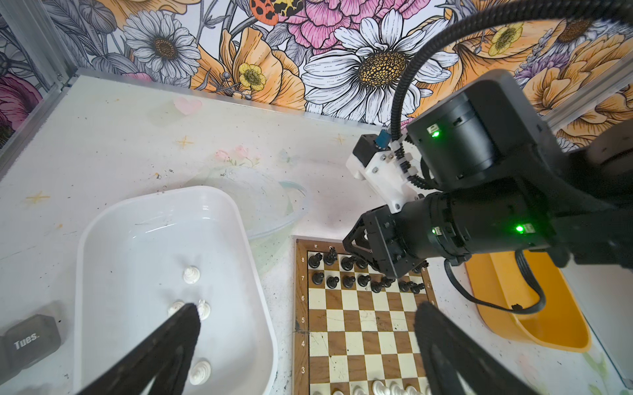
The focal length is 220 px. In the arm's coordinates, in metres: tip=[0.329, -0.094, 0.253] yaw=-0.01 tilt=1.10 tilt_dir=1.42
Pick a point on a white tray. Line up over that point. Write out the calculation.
White tray: at (137, 260)
Where the gripper would land: (256, 346)
Error right in the image ≈ -0.164 m
Error up in the image ≈ 0.087 m
Image right, in the arm's axes = (cos(yaw), sin(yaw)) = (cos(-0.01), sin(-0.01)) = (1.000, -0.010)
Image up, in the arm's axes = (-sin(yaw), cos(yaw)) = (0.010, 1.000)
Move = error right × image right + error up × image up = -0.164 × (1.000, -0.010) + 0.087 × (0.010, 1.000) = (-0.163, 0.089) m
Goal = tip + move = (0.329, -0.094) + (-0.163, 0.089) = (0.166, -0.005) m
Distance to move = √((-0.163)² + 0.089²) = 0.186 m
Already lined up (within 0.02 m)? 0.186 ≥ 0.02, so no
